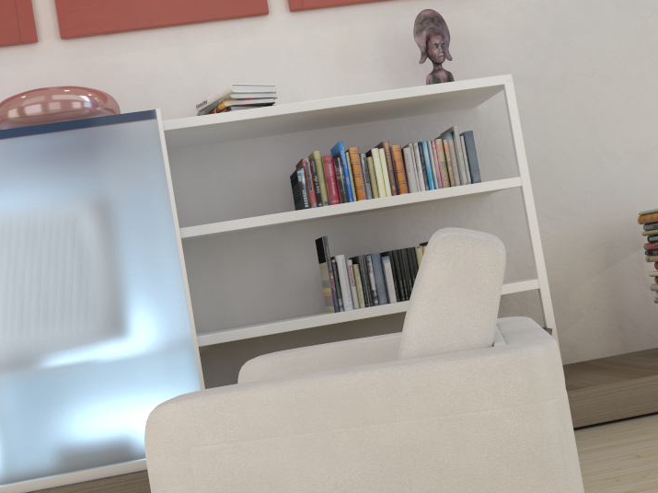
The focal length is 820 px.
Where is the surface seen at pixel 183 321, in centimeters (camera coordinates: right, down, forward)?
(-57, 30, 318)

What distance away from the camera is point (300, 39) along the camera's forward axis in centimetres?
405

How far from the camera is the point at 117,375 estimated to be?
3116 mm

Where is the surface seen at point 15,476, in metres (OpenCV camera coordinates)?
(-1.19, 0.88, 3.02)

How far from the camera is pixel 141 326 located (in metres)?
3.15

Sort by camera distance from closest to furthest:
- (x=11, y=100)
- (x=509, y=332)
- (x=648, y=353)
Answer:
(x=509, y=332) → (x=11, y=100) → (x=648, y=353)

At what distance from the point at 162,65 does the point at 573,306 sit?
2.37 meters

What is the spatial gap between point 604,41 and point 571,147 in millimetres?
588

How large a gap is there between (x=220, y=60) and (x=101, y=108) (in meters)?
0.82

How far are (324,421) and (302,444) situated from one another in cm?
7

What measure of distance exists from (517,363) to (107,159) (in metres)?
2.03

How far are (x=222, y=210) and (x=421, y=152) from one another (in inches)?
38.6

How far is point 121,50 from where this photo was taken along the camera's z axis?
388cm

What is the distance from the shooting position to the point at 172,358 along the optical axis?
3.16m

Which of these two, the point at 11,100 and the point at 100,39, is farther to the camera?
the point at 100,39

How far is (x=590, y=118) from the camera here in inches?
169

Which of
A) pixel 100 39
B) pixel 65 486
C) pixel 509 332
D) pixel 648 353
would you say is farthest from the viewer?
pixel 648 353

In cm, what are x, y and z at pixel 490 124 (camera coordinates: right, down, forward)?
(81, -61, 420)

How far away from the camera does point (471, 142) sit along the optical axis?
3741mm

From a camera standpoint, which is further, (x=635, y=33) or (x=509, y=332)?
(x=635, y=33)

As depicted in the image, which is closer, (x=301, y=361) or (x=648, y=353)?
(x=301, y=361)

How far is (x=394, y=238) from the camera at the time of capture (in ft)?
13.3

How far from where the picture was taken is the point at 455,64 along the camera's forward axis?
419cm
